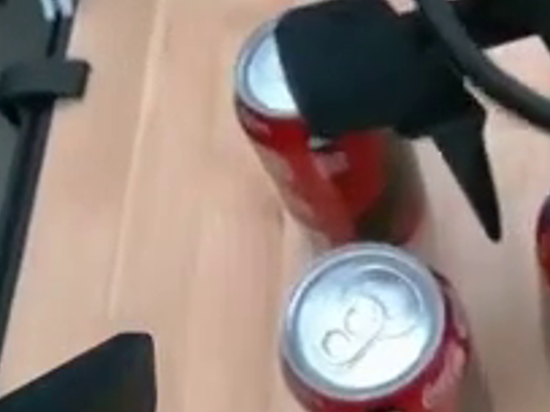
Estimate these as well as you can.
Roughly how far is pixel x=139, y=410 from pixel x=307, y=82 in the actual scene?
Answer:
178 mm.
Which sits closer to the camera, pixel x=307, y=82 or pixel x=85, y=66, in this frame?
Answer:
Pixel x=307, y=82.
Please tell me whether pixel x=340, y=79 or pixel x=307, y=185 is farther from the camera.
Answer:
Pixel x=307, y=185.
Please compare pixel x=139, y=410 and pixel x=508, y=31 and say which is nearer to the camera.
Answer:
Pixel x=139, y=410.
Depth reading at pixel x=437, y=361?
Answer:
273 mm.
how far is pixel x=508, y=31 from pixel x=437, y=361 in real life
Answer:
106 mm.
